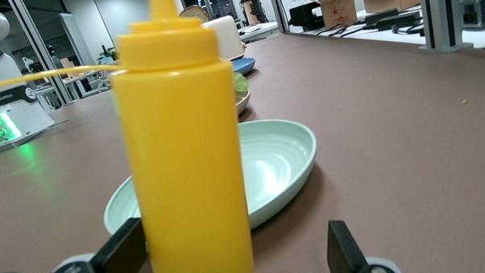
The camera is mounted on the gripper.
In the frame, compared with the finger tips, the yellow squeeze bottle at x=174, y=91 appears higher.
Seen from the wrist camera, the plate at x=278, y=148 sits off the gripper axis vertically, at 0.3 cm up.
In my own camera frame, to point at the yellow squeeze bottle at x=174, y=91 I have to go up.
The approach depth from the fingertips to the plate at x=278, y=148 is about 16.7 cm.
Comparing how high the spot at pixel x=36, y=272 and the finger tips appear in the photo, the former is lower.
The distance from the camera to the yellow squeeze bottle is 9.4 cm.
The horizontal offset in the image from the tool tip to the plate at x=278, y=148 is 3.2 cm right.
